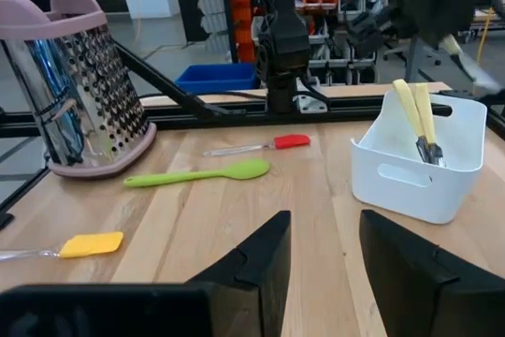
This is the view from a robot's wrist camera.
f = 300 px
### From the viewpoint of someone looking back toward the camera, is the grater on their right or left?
Right

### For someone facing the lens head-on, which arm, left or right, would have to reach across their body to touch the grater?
Left

